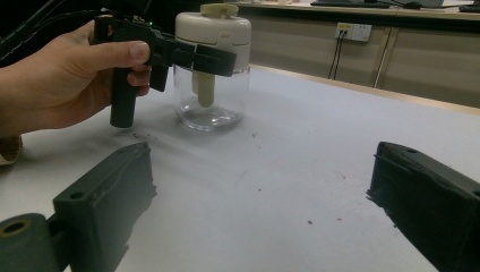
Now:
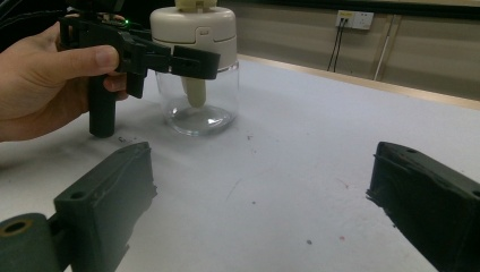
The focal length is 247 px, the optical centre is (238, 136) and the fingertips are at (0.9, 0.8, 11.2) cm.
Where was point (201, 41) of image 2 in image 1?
[221, 43]
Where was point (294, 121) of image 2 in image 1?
[297, 122]
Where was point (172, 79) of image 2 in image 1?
[188, 80]
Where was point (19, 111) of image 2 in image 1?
[56, 99]
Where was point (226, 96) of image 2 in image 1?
[234, 98]
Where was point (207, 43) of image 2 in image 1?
[227, 46]
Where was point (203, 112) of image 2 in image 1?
[211, 112]
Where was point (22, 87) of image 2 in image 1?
[60, 77]
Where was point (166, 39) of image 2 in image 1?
[191, 38]
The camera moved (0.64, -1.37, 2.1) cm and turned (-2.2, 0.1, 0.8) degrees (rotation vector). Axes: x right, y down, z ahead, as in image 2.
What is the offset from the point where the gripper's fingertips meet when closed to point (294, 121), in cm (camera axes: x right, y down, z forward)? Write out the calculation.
Match in image 1: (297, 122)
Lens distortion: small
Without the rotation = (297, 122) rotated by (2.2, -0.1, -0.8) degrees = (296, 112)
Shift in y = 112 − 121 = -9 px, too small to triangulate
Estimated depth ≈ 28.5 cm
Right of the camera = (x − centre x) × depth ÷ focal length = (294 − 238) × 28.5 ÷ 247 = 6.5 cm
Down from the camera = (y − centre y) × depth ÷ focal length = (121 − 136) × 28.5 ÷ 247 = -1.7 cm
Offset = (right, down, depth) − fingertips = (6.5, -1.7, 28.5) − (0.9, 0.8, 11.2) = (5.6, -2.5, 17.3) cm
Between the fingers? no
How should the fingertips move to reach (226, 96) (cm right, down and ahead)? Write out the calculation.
Match in image 1: (234, 98)
Lens distortion: small
Without the rotation = (234, 98) rotated by (2.2, -0.1, -0.8) degrees = (233, 88)
Shift in y = 88 − 96 = -8 px, too small to triangulate
Estimated depth ≈ 24.8 cm
Right of the camera = (x − centre x) × depth ÷ focal length = (226 − 238) × 24.8 ÷ 247 = -1.2 cm
Down from the camera = (y − centre y) × depth ÷ focal length = (96 − 136) × 24.8 ÷ 247 = -4.0 cm
Offset = (right, down, depth) − fingertips = (-1.2, -4.0, 24.8) − (0.9, 0.8, 11.2) = (-2.1, -4.8, 13.6) cm
Between the fingers? no
